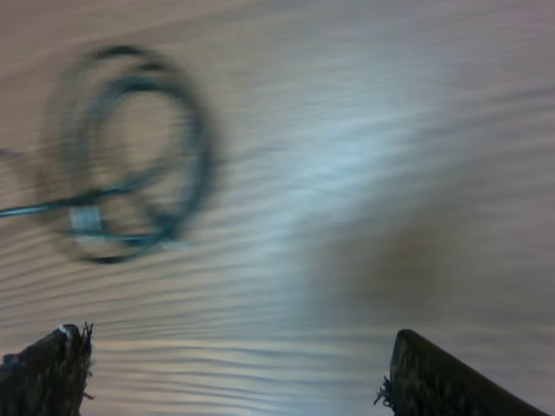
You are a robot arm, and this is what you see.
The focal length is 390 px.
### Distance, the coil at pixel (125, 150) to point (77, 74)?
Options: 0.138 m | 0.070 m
0.070 m

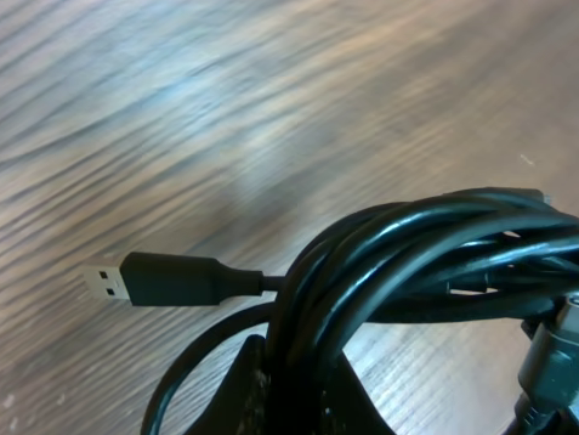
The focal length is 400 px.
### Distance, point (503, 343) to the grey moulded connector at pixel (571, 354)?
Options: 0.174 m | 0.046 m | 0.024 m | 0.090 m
0.174 m

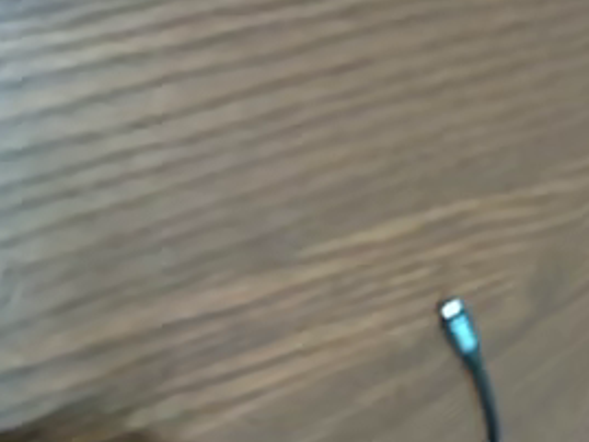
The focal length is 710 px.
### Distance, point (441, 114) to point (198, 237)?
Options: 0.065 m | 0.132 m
0.132 m

